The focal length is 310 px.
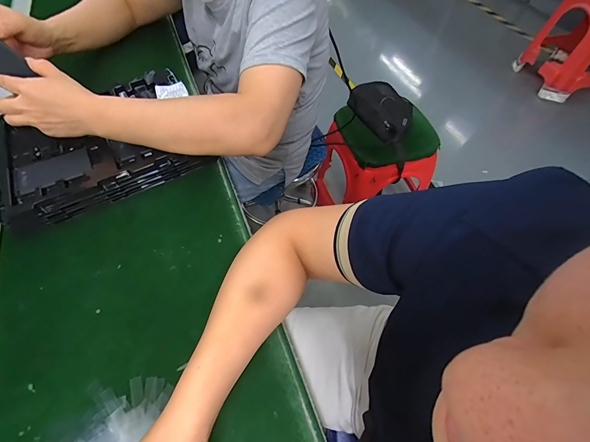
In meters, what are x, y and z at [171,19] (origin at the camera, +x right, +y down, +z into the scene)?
(-0.278, -0.453, 0.688)

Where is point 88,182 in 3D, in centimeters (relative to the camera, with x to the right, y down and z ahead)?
(-27.2, -5.1, 40.4)

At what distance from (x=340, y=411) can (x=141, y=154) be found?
51.9cm

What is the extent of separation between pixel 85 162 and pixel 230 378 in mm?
363

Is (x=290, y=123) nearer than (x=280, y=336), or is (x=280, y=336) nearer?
(x=280, y=336)

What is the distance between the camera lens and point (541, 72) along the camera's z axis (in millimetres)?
1467

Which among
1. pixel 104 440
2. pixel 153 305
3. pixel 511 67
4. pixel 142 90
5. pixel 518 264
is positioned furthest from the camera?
pixel 511 67

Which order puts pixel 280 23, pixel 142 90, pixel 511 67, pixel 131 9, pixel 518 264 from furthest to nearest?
pixel 511 67, pixel 131 9, pixel 142 90, pixel 280 23, pixel 518 264

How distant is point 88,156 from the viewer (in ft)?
1.430

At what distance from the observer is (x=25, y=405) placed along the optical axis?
297mm

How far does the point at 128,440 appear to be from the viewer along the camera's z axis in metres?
0.281

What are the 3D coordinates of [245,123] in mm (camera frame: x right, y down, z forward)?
(-65, -127, 400)

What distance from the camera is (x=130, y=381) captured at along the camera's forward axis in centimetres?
30.7

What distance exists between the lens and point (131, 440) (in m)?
0.280

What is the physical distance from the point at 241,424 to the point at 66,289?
0.253m

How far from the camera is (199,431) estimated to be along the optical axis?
8.64 inches

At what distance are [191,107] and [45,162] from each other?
0.230m

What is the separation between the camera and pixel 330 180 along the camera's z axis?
1326 mm

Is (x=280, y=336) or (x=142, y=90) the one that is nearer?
(x=280, y=336)

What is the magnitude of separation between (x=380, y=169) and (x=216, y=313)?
714 millimetres

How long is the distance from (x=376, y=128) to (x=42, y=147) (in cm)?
77.8

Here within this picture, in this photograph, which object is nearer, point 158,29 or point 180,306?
point 180,306

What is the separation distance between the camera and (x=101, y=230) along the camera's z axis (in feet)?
1.315
